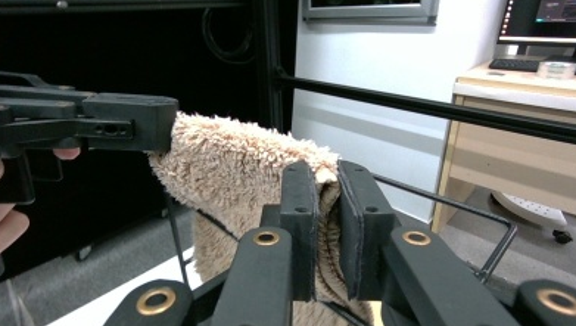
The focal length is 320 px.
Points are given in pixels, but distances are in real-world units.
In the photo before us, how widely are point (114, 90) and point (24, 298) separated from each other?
2.973 ft

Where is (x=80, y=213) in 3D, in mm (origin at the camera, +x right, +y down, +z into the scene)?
(-888, 215, 1380)

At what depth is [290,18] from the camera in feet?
4.815

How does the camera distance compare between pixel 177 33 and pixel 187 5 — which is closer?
pixel 187 5

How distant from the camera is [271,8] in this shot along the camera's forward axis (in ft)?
4.294

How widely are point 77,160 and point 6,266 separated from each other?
482 millimetres

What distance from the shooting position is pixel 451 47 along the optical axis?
112.4 cm

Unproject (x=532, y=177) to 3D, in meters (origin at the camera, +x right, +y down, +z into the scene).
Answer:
(0.872, 0.053, 1.112)

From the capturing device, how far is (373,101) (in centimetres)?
109.5

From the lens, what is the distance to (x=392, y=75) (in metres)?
1.314

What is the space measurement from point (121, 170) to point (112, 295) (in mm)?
1090

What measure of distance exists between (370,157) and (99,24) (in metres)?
1.211

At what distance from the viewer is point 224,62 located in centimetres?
144.4

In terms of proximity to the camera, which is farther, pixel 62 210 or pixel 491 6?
pixel 62 210

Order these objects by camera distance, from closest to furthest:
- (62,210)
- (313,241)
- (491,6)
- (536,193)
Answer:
(313,241) → (536,193) → (491,6) → (62,210)

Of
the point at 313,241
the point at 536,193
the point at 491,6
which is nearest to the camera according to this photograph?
the point at 313,241

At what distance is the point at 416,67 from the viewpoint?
1.232m

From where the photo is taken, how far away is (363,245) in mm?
76

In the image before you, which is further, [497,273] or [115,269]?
[115,269]

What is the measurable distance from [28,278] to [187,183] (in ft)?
5.491

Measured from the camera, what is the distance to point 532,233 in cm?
143.4

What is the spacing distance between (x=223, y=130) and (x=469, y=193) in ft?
6.012

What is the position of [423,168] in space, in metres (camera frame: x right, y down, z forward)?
(0.584, 0.026, 1.363)
